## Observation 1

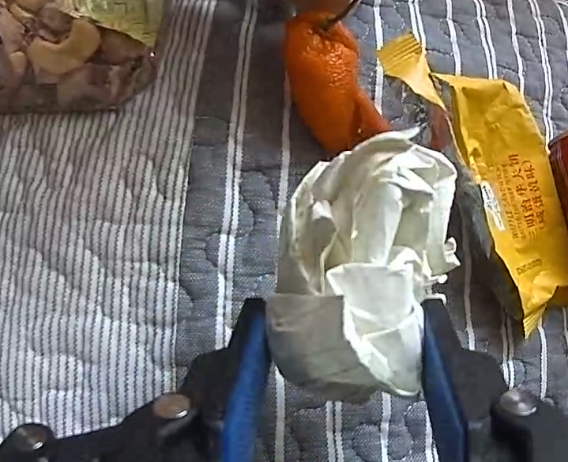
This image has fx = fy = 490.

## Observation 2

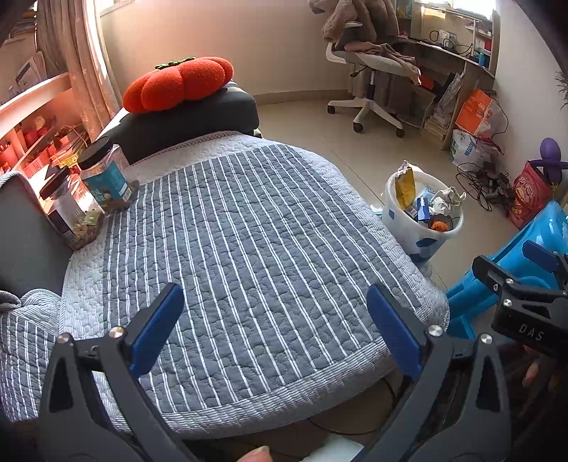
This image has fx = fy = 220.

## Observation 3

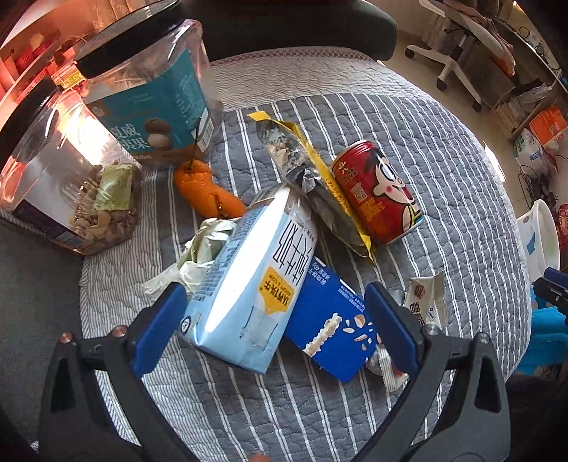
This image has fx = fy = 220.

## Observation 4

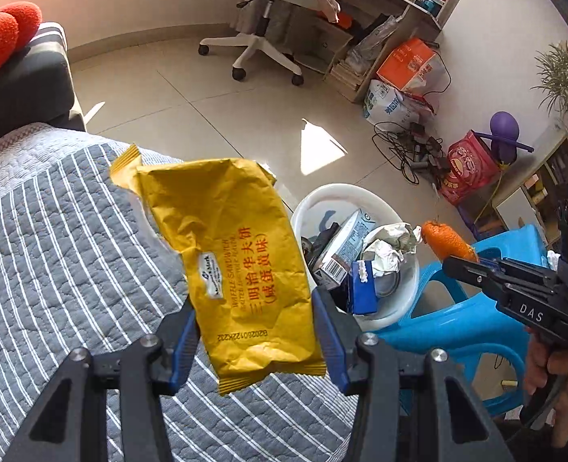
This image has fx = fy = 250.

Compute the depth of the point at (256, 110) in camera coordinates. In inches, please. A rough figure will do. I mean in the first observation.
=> I'd estimate 8 in.
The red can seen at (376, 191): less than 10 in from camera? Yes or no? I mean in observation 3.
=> Yes
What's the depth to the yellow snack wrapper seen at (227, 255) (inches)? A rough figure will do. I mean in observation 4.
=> The depth is 4 in.
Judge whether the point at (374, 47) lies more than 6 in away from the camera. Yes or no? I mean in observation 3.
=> Yes
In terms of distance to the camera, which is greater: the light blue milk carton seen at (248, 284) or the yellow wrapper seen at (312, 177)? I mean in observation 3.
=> the yellow wrapper
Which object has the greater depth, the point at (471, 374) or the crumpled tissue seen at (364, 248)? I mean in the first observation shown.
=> The crumpled tissue seen at (364, 248) is further away.
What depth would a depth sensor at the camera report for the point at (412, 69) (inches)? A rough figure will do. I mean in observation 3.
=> It's roughly 31 in from the lens.
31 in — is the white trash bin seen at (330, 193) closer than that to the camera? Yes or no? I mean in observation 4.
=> Yes
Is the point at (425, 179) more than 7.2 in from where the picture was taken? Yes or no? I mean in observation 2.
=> Yes
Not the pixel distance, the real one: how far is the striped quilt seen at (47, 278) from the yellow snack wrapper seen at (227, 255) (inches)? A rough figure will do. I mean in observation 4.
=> About 9 in apart.
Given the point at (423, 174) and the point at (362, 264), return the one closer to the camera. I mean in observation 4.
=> The point at (362, 264) is closer.
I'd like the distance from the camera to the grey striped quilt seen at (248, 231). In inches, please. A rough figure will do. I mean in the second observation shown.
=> Maybe 14 in.
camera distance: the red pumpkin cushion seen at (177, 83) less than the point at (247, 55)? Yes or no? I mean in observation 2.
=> Yes
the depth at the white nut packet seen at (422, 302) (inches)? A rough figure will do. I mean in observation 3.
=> Roughly 6 in from the viewpoint.
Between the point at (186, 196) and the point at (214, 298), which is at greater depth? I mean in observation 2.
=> I'd go with the point at (186, 196).
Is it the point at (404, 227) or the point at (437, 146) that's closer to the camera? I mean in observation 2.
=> The point at (404, 227) is nearer the lens.
